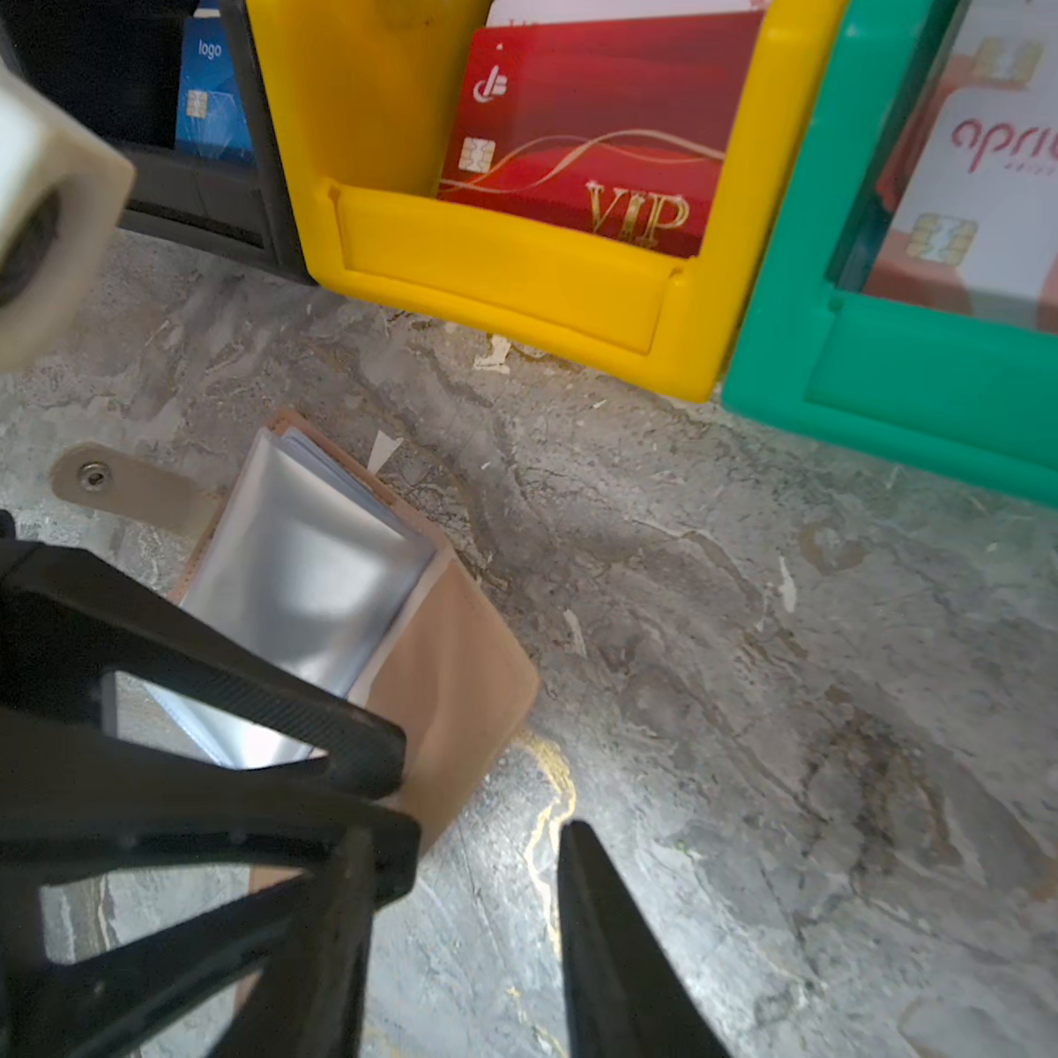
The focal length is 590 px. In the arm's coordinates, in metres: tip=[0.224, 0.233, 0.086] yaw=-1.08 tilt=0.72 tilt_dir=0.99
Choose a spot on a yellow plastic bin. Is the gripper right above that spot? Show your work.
Yellow plastic bin: pixel (361, 63)
Going straight down, the gripper lands at: (470, 859)
Error right in the picture ≈ -0.040 m
Error up in the picture ≈ 0.171 m
Picture right, in the arm's axes = (cos(yaw), sin(yaw)) = (cos(-1.08), sin(-1.08)) = (0.471, -0.882)
Picture up, in the arm's axes = (-sin(yaw), cos(yaw)) = (0.882, 0.471)
Move = error right × picture right + error up × picture up = -0.040 × (0.471, -0.882) + 0.171 × (0.882, 0.471) = (0.132, 0.116) m
New position = tip + move = (0.224, 0.233) + (0.132, 0.116) = (0.356, 0.349) m
Distance to move = √(0.132² + 0.116²) = 0.176 m
Lined up (within 0.02 m)? 0.176 ≥ 0.02, so no
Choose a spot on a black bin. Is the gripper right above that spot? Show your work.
Black bin: pixel (97, 53)
Going straight down, the gripper lands at: (470, 859)
Error right in the picture ≈ -0.156 m
Error up in the picture ≈ 0.222 m
Picture right, in the arm's axes = (cos(yaw), sin(yaw)) = (cos(-1.08), sin(-1.08)) = (0.471, -0.882)
Picture up, in the arm's axes = (-sin(yaw), cos(yaw)) = (0.882, 0.471)
Move = error right × picture right + error up × picture up = -0.156 × (0.471, -0.882) + 0.222 × (0.882, 0.471) = (0.122, 0.242) m
New position = tip + move = (0.224, 0.233) + (0.122, 0.242) = (0.346, 0.475) m
Distance to move = √(0.122² + 0.242²) = 0.271 m
Lined up (within 0.02 m)? 0.271 ≥ 0.02, so no
